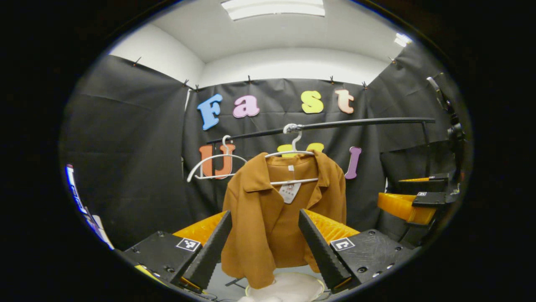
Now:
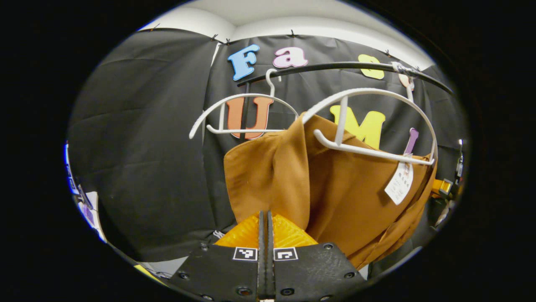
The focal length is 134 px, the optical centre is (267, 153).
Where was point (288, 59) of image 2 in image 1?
[244, 109]
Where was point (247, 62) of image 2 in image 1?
[213, 112]
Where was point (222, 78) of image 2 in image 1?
[194, 127]
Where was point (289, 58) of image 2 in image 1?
[245, 107]
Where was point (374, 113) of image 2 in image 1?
[314, 144]
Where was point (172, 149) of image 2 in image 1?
[160, 187]
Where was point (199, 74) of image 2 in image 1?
[175, 123]
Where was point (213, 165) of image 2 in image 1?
[194, 199]
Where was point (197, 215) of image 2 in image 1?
hidden
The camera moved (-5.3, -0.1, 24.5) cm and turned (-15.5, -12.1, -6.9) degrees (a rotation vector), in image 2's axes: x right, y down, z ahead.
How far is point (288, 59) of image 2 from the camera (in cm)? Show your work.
Same point in image 1: (244, 109)
Lens distortion: too large to triangulate
Depth ≈ 64.2 cm
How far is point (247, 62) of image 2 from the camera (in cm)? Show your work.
Same point in image 1: (213, 112)
Lens distortion: too large to triangulate
Depth ≈ 70.8 cm
